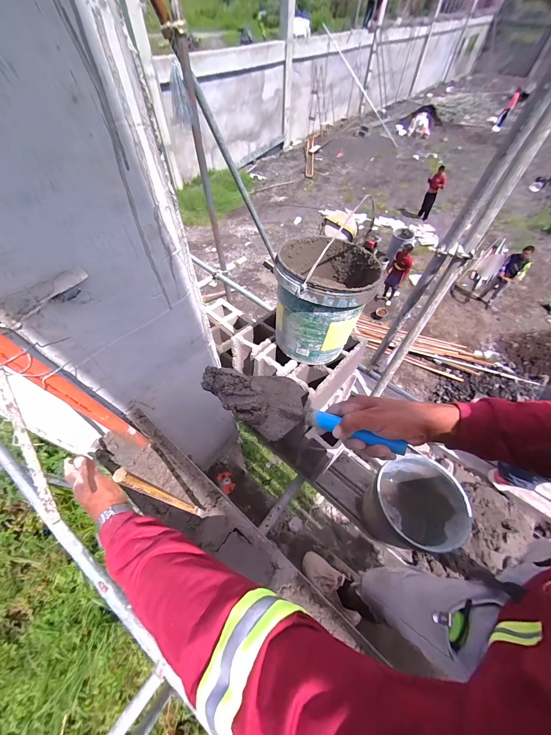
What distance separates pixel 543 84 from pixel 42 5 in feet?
3.543

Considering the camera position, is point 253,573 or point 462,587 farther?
point 462,587

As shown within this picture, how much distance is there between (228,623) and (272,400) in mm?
291

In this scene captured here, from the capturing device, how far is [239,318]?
145.3 cm

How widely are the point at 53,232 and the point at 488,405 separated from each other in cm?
61.8

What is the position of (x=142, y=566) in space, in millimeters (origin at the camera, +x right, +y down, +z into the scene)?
(-162, 241, 322)

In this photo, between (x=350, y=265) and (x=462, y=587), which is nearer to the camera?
(x=462, y=587)

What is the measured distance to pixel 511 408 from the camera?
1.140 feet

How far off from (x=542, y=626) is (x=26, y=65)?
2.756 feet

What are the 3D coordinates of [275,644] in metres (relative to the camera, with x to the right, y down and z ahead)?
(0.000, 0.229, 0.219)

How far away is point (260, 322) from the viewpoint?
1109 millimetres

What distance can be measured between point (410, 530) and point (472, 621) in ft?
2.520

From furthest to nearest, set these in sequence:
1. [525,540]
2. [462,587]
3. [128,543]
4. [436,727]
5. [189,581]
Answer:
[525,540], [462,587], [128,543], [189,581], [436,727]

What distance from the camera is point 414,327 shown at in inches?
50.36

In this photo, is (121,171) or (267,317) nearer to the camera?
(121,171)

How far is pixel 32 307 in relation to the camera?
1.241 feet

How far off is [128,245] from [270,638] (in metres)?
0.526

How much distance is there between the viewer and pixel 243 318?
4.789 feet

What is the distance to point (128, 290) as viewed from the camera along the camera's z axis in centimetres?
47.6

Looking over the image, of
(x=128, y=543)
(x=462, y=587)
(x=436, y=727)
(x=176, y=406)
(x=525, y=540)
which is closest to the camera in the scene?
(x=436, y=727)

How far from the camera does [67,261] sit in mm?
380

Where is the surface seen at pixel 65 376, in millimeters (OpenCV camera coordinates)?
(-380, 17, 479)

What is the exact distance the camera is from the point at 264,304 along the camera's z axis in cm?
225.3
